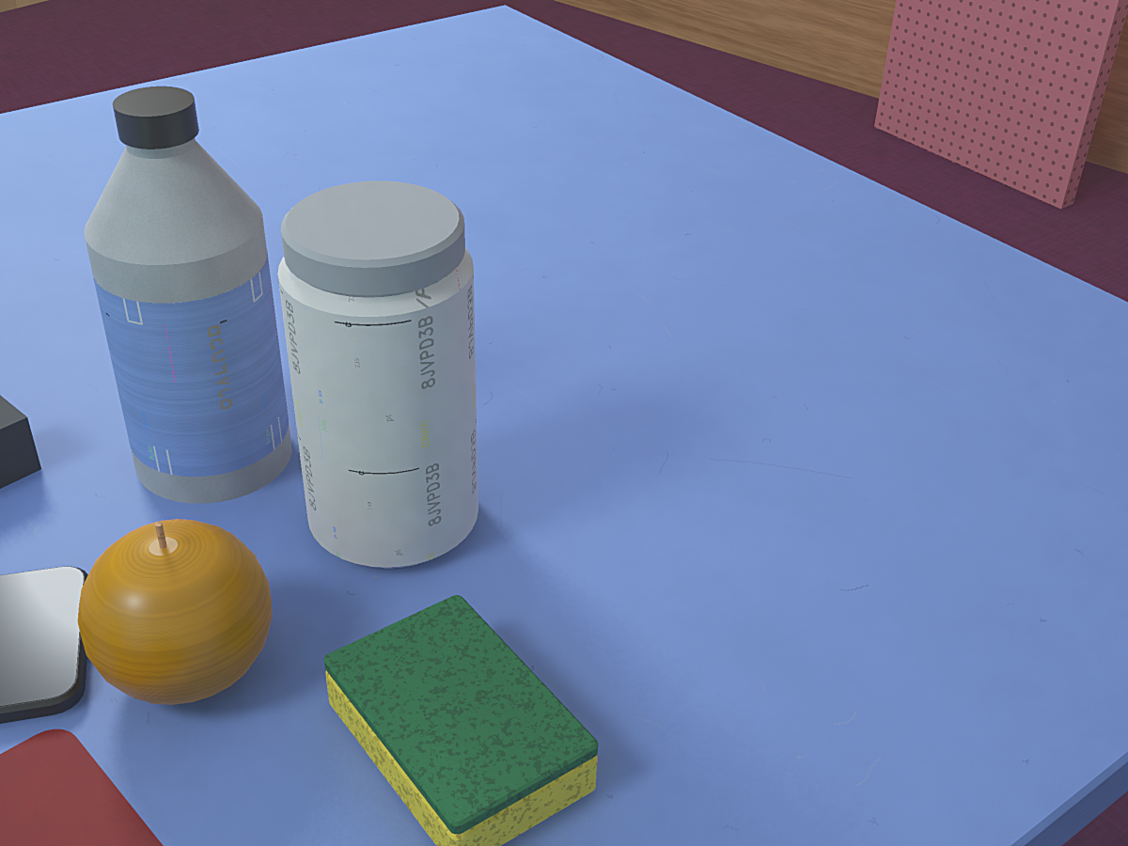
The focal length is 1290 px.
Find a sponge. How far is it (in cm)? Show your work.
Location: (461, 726)
Edges: (390, 625), (539, 823)
Size in pixels = √((539 - 390)² + (823 - 625)²) = 248 px
Actual size ≈ 9.0 cm
Depth = focal length · actual size / size in pixels = 1290 · 9.0 / 248 = 46.8 cm
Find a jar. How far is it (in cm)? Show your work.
Location: (383, 369)
Edges: (373, 181), (383, 567)
Size in pixels = √((383 - 373)² + (567 - 181)²) = 386 px
Actual size ≈ 15.3 cm
Depth = focal length · actual size / size in pixels = 1290 · 15.3 / 386 = 51.1 cm
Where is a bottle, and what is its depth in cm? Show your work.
Location: (187, 309)
Edges: (144, 87), (231, 499)
Size in pixels = √((231 - 144)² + (499 - 87)²) = 421 px
Actual size ≈ 17.6 cm
Depth = focal length · actual size / size in pixels = 1290 · 17.6 / 421 = 53.9 cm
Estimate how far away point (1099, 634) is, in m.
0.51
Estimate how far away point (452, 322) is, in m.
0.47
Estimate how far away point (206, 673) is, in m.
0.44
